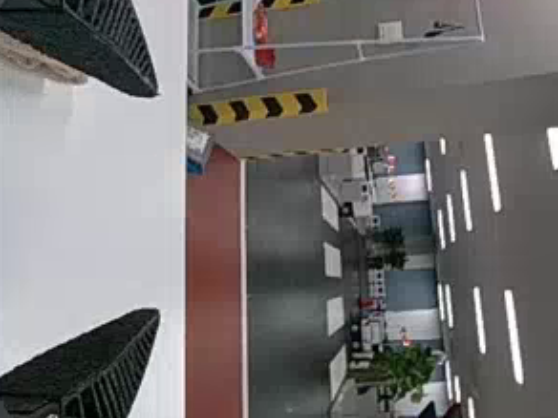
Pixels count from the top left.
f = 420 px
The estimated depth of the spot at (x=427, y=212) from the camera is 1256 centimeters.
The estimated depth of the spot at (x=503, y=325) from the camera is 623 centimeters.
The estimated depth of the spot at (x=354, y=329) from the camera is 938 centimeters.
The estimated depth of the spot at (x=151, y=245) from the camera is 51 centimeters.
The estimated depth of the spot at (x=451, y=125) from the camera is 249 centimeters.
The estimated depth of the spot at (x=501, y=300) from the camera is 621 centimeters.
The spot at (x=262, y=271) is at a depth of 377 centimeters.
